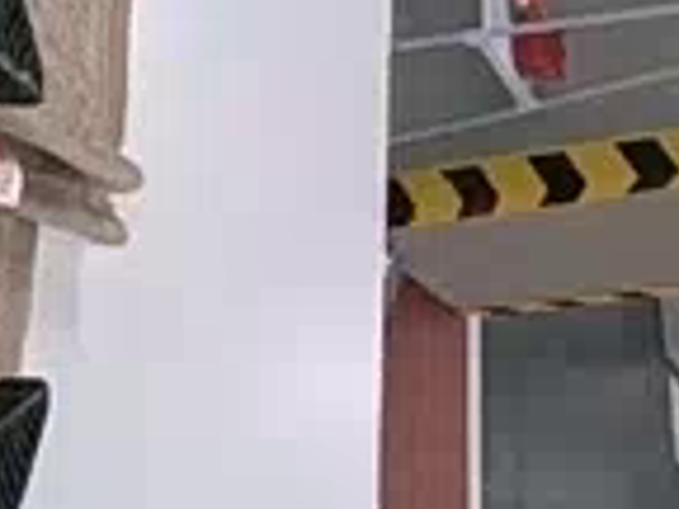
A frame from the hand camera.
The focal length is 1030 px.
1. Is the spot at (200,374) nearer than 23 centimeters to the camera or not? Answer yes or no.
No
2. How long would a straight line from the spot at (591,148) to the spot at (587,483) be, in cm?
251.0 centimeters
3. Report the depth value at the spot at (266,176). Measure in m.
0.378 meters
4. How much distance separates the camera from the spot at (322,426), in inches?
15.3 inches
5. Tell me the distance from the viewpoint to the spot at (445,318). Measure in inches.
116.3 inches
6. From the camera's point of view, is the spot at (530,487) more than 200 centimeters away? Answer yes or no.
Yes
